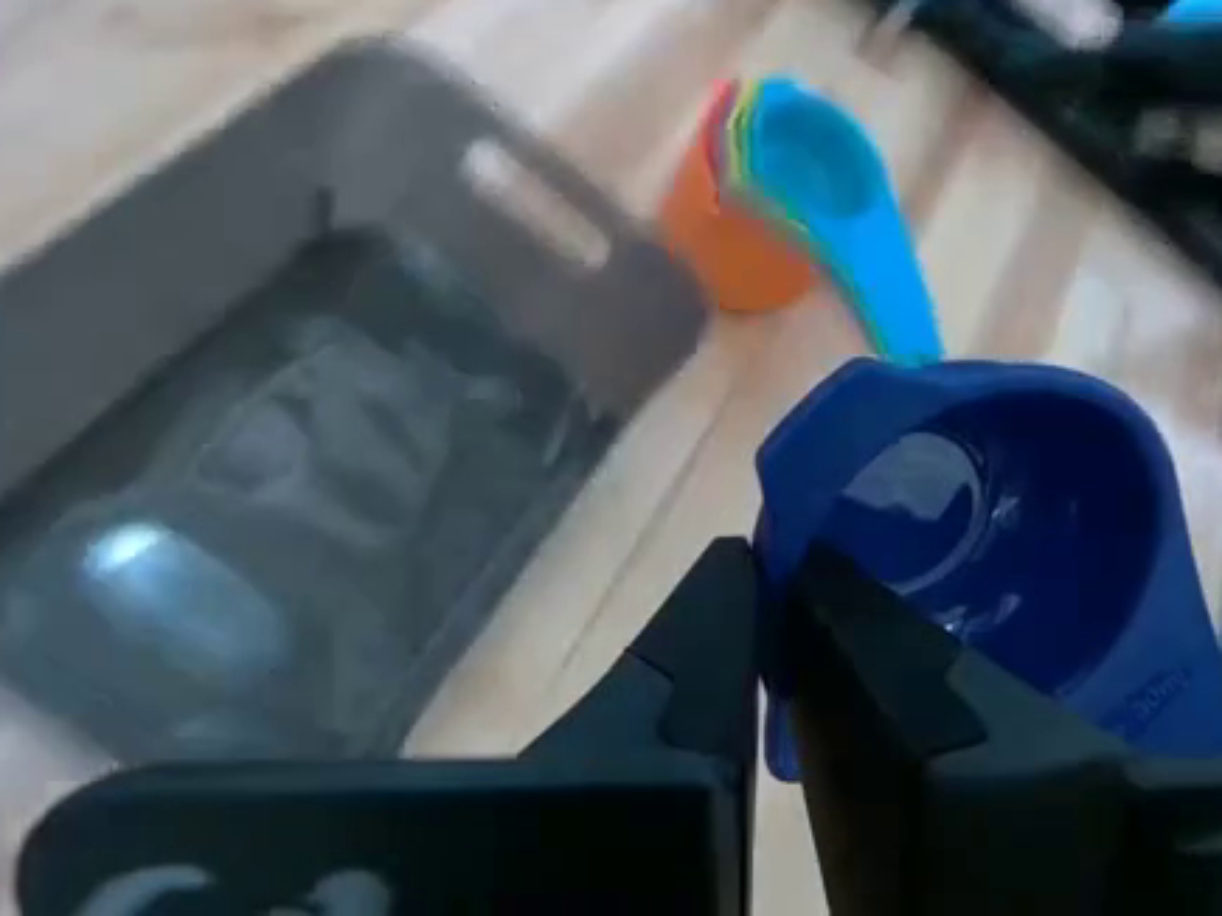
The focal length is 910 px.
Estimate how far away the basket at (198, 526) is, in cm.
25.5
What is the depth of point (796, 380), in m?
0.402
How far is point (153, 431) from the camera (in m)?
0.278
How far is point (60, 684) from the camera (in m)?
0.242
